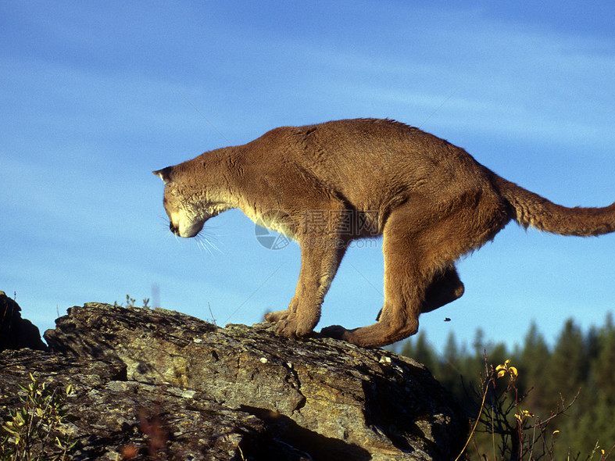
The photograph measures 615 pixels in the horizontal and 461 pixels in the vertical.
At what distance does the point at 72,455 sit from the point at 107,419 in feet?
1.44

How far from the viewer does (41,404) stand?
12.9ft

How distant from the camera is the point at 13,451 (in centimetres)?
393

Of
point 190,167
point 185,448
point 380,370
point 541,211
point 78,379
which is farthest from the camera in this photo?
point 190,167

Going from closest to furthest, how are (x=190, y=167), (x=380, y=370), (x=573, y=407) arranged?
(x=380, y=370), (x=190, y=167), (x=573, y=407)

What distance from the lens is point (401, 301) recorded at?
22.9 ft

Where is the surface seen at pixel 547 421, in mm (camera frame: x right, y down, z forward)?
(2267, 1805, 5647)

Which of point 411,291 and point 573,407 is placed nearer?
point 411,291

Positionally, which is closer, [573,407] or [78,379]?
[78,379]

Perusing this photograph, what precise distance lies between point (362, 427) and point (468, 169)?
11.6 feet

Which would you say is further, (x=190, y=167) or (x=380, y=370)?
(x=190, y=167)

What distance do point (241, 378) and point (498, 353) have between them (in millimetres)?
27057

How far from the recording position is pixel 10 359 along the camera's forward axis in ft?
17.9

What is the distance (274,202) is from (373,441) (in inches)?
133

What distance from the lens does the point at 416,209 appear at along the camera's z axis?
281 inches

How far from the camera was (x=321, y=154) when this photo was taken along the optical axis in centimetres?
760

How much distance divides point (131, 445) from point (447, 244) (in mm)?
4280

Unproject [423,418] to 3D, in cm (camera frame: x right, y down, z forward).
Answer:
(114, 186, 593)

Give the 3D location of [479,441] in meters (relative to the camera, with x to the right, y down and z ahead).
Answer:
(6.61, 8.09, 23.02)

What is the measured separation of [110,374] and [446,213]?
4099 mm

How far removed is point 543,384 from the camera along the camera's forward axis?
102 feet

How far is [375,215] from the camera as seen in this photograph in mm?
7436

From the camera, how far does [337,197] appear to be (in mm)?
7370
